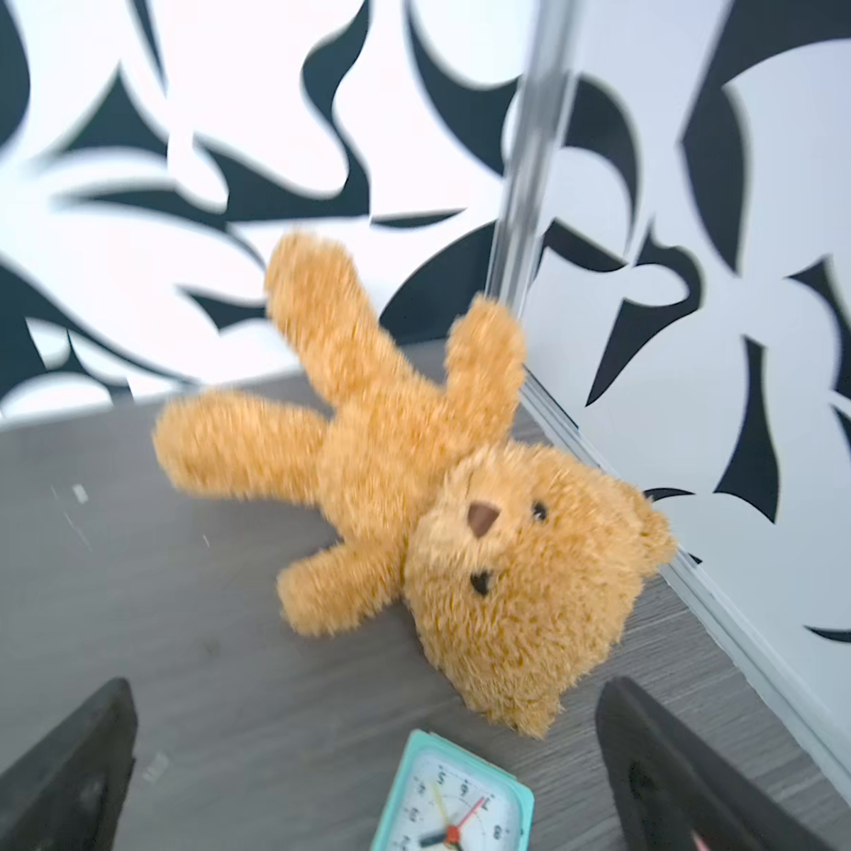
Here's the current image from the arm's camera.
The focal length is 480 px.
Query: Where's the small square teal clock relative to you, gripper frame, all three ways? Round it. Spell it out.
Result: Three centimetres to the right; fifteen centimetres down; six centimetres forward
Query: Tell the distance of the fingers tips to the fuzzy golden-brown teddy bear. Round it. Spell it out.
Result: Twenty-one centimetres
